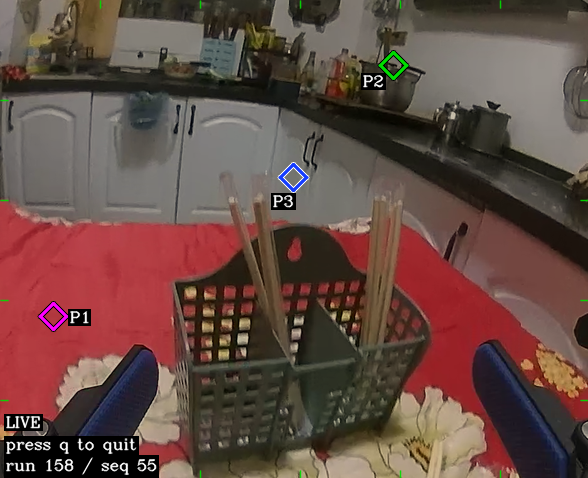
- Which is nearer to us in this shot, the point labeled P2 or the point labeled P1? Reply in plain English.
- It looks like the point labeled P1 is nearer.
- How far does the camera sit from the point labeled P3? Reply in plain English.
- Close to 1.493 m.
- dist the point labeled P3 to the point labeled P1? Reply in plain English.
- It comes to 1.222 m.
